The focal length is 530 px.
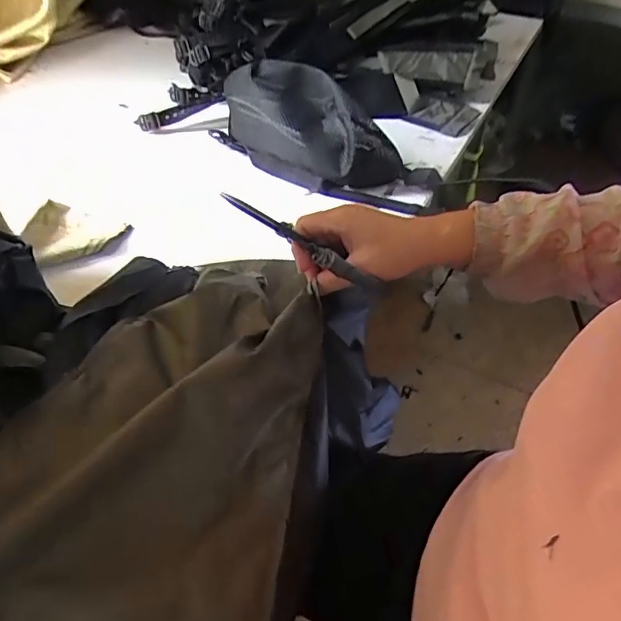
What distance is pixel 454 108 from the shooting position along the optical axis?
88.4 cm

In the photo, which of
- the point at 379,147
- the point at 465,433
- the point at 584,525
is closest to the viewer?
the point at 584,525

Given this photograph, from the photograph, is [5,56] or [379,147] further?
[5,56]

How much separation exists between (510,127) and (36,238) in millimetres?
1384

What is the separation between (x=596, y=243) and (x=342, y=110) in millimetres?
378

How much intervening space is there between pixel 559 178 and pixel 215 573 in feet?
6.17

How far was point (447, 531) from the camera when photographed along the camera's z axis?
0.41 m

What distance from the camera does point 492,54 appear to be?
0.91 meters

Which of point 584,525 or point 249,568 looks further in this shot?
point 249,568

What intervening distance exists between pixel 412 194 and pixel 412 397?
77.1cm

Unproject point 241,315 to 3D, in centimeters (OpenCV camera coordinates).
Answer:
(-6.1, 0.5, 47.1)

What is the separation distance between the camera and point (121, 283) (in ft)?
1.62

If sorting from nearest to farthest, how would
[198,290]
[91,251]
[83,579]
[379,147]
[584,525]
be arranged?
[584,525] < [83,579] < [198,290] < [91,251] < [379,147]

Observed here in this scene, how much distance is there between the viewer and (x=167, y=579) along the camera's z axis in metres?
0.33

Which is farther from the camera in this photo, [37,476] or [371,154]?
[371,154]

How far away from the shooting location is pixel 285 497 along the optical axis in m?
0.37

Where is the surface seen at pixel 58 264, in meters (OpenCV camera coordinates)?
(-0.284, -0.052, 0.597)

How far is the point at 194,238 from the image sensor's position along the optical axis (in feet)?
3.37

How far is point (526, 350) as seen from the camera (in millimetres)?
1479

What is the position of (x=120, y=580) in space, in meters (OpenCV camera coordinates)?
(-0.113, 0.161, 0.316)

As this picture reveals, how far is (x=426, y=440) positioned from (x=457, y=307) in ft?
1.33

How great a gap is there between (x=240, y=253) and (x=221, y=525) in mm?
800

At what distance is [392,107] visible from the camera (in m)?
0.90
